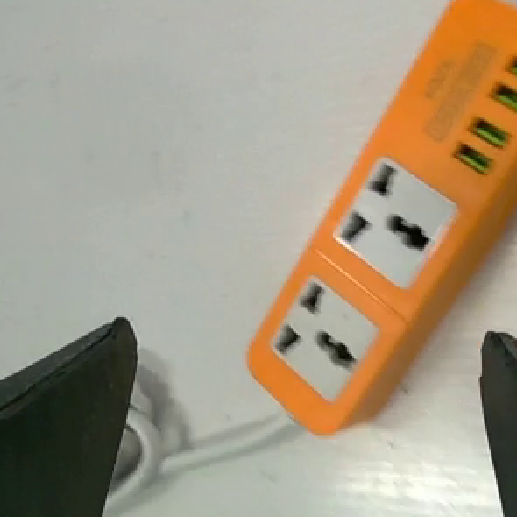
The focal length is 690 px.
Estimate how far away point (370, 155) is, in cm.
23.8
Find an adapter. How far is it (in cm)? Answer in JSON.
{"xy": [498, 83], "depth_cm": 21.6}
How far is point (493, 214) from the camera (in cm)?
22.8
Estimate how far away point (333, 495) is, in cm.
27.9
